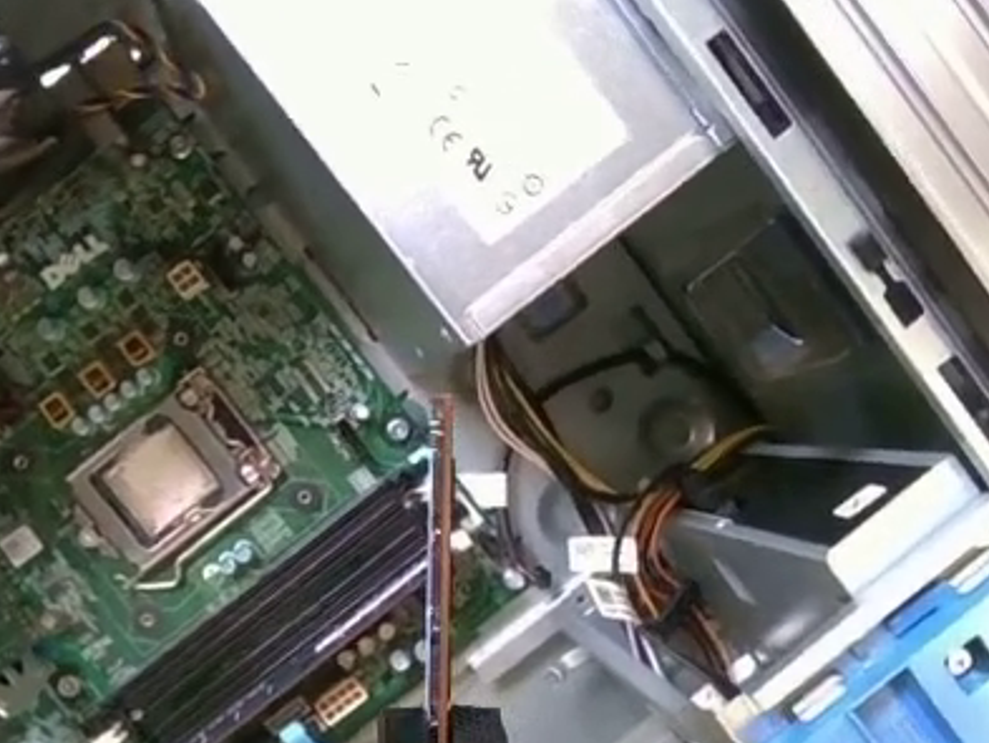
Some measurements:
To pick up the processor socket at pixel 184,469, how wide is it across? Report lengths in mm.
68
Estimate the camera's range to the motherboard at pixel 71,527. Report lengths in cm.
37.3
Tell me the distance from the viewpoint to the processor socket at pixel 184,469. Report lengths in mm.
369
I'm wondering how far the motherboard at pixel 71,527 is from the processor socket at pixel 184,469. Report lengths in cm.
4.9
